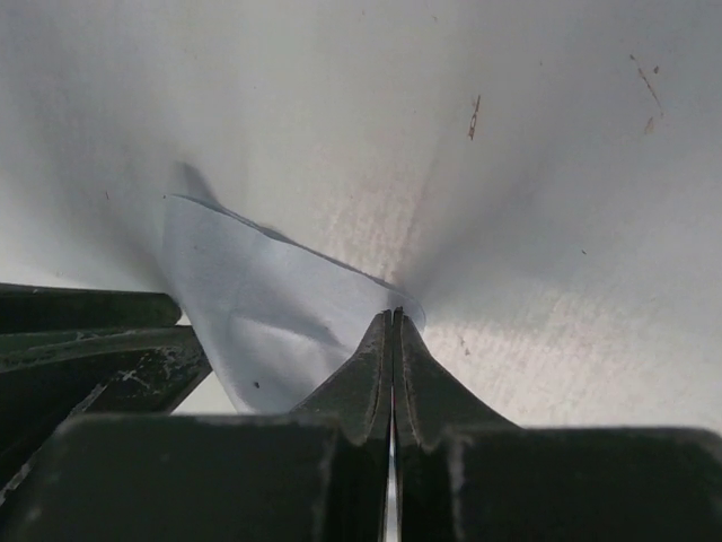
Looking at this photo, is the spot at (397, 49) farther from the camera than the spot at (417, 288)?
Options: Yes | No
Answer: No
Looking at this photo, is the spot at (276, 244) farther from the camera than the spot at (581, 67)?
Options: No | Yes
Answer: Yes
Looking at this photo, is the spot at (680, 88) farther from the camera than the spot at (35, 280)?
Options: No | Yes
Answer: No
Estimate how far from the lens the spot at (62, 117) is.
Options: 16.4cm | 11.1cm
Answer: 16.4cm
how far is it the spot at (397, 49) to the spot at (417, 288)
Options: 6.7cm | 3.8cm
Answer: 6.7cm
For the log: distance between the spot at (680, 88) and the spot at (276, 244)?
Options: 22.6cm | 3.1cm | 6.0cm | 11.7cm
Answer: 11.7cm
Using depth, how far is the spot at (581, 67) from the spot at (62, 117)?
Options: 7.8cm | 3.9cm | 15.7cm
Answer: 15.7cm
